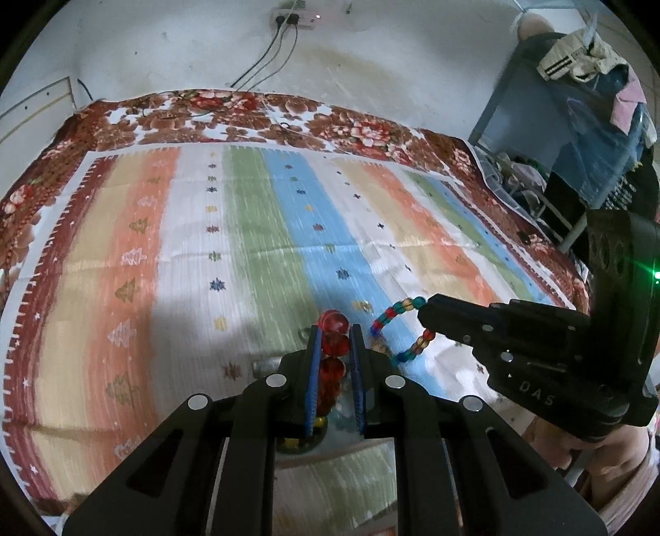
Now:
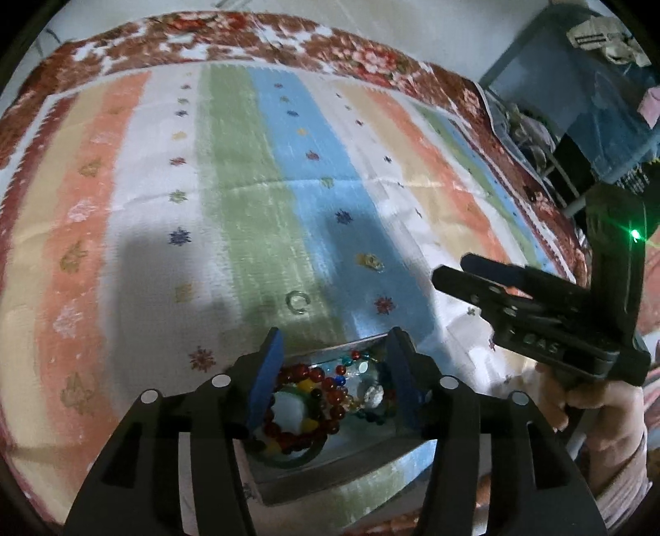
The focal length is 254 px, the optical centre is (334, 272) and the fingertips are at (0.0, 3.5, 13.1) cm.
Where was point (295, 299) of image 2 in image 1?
[305, 333]
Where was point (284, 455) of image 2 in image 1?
[297, 448]
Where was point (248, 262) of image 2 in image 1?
[269, 306]
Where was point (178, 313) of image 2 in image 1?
[215, 338]
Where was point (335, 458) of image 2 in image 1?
[333, 455]
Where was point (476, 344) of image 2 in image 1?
[463, 368]
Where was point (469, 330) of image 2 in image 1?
[456, 358]
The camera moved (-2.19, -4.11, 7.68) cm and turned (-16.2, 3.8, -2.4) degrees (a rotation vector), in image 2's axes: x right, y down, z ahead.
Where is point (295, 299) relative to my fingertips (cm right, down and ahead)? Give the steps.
In image 1: (305, 333)
Lens distortion: small
Without the rotation = (305, 333) rotated by (16.2, -3.8, 2.4) degrees = (288, 259)
Disparity in y = 259 - 299 = -40 px
Pixels from centre = 259 - 272 = -13 px
Depth = (focal length * move down - pixels from centre * move ahead) / disparity = (254 * (-4.11) - (-13) * 7.68) / (-40) = (-1043.94 - (-99.84)) / (-40) = -944.1 / (-40) = 23.6 cm
Right of the camera = (x - centre x) * depth / focal length = (295 - 334) * 23.6 / 254 = -3.6 cm
Down from the camera = (y - centre y) * depth / focal length = (299 - 272) * 23.6 / 254 = 2.5 cm
From the fingertips = (right, down, depth) - fingertips = (-3.6, 2.5, 23.6) - (0.0, 3.5, 13.1) = (-3.6, -1.0, 10.5) cm
Between the fingers? no
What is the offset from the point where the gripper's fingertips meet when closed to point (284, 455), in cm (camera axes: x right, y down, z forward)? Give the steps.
In image 1: (297, 448)
Lens distortion: noticeable, but triangulation still works here
Without the rotation = (297, 448) rotated by (16.2, -3.8, 2.4) degrees = (281, 357)
Disparity in y = 357 - 455 = -98 px
Pixels from centre = 357 - 272 = 85 px
Depth = (focal length * move down - pixels from centre * move ahead) / disparity = (254 * (-4.11) - 85 * 7.68) / (-98) = (-1043.94 - 652.8) / (-98) = -1696.74 / (-98) = 17.3 cm
Right of the camera ≈ -4.3 cm
Down from the camera ≈ 15.7 cm
From the fingertips = (right, down, depth) - fingertips = (-4.3, 15.7, 17.3) - (0.0, 3.5, 13.1) = (-4.3, 12.2, 4.2) cm
Between the fingers? no
